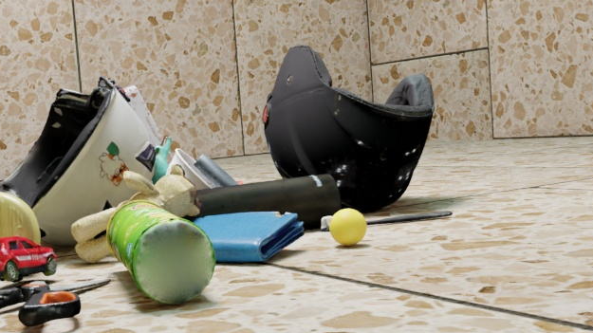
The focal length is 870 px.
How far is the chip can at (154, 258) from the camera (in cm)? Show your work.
Edge pixels: (107, 226), (211, 278)
Actual size across the view: about 10.8 cm
Apparent size = sqrt((211 - 107)^2 + (278 - 226)^2) = 116 px
Depth = focal length * actual size / apparent size = 870 * 10.8 / 116 = 81.0 cm
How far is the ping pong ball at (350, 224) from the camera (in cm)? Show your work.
Edge pixels: (328, 227), (367, 227)
Actual size across the view: about 4.2 cm
Apparent size = 367 - 328 = 39 px
Depth = focal length * actual size / apparent size = 870 * 4.2 / 39 = 93.7 cm
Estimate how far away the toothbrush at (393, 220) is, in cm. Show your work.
Edge pixels: (320, 221), (451, 215)
Actual size across the view: about 16.6 cm
Apparent size = sqrt((451 - 320)^2 + (221 - 215)^2) = 131 px
Depth = focal length * actual size / apparent size = 870 * 16.6 / 131 = 110.2 cm
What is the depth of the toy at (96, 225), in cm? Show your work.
Edge pixels: (71, 235), (189, 180)
Actual size across the view: about 14.8 cm
Apparent size = sqrt((189 - 71)^2 + (235 - 180)^2) = 130 px
Depth = focal length * actual size / apparent size = 870 * 14.8 / 130 = 99.0 cm
